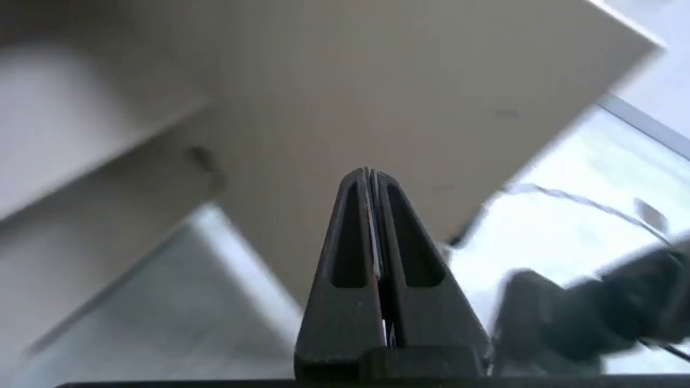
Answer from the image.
estimated depth of the surface at 107,75 ... 49.9 centimeters
estimated depth of the surface at 234,260 ... 81.8 centimeters
estimated depth of the surface at 104,373 ... 61.8 centimeters
